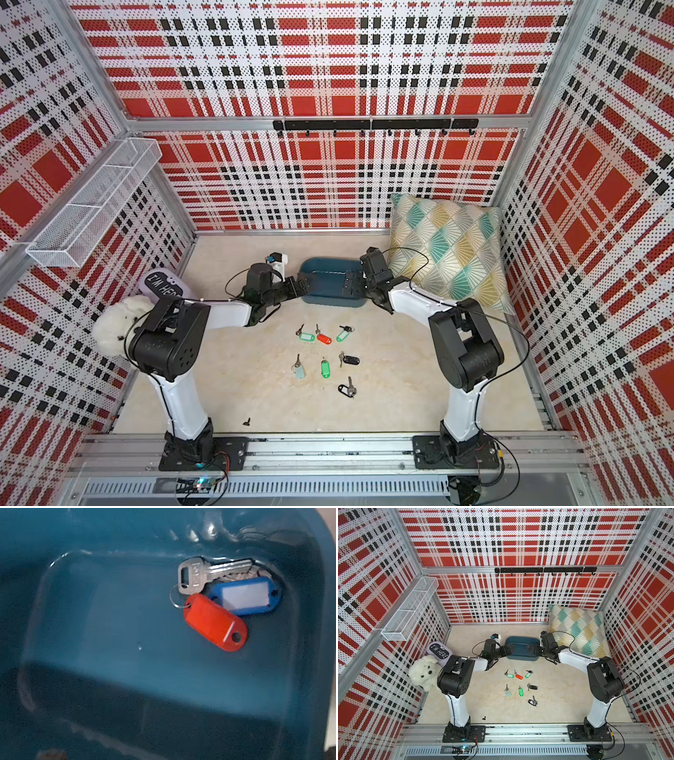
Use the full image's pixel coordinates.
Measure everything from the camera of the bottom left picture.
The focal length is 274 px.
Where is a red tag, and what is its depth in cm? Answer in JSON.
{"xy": [216, 623], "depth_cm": 17.3}
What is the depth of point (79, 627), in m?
0.226
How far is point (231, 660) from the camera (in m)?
0.177
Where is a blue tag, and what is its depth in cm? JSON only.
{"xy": [246, 596], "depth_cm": 17.3}
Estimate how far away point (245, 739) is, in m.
0.166
